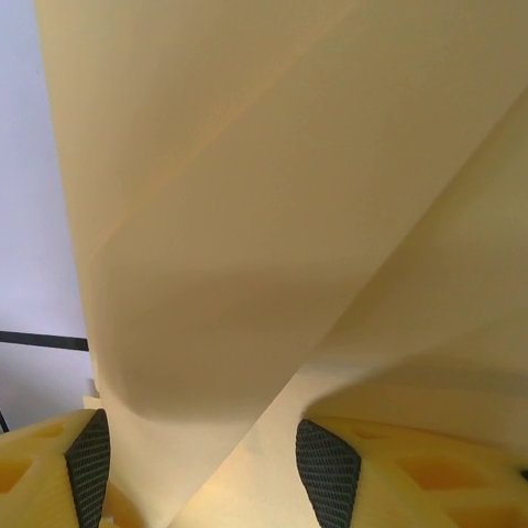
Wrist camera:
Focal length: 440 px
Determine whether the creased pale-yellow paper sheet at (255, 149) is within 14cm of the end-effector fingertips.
Yes
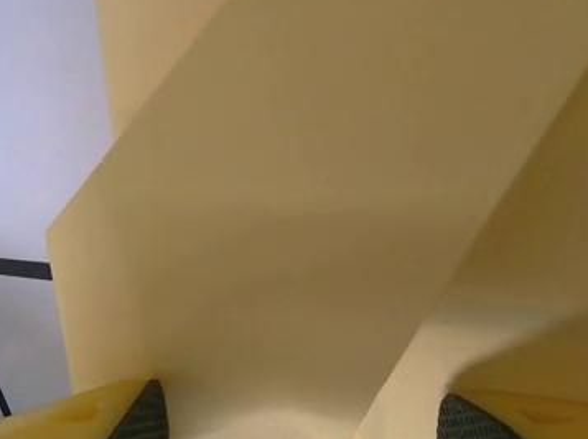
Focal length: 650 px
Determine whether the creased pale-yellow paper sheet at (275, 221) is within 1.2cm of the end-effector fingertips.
No
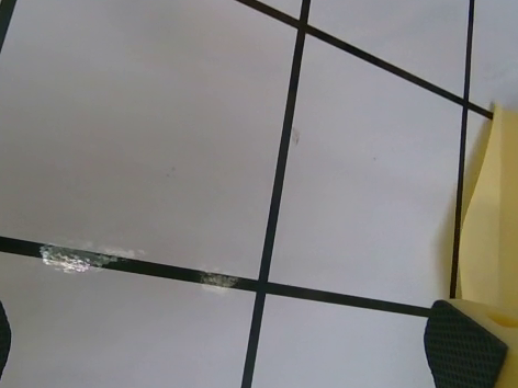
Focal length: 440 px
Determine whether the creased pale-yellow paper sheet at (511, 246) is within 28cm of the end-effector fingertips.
Yes
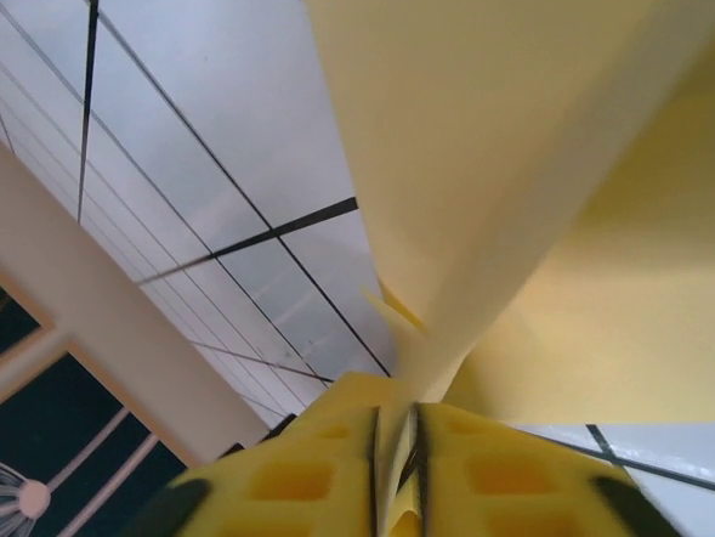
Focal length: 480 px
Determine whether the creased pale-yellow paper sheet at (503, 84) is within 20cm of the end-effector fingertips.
Yes
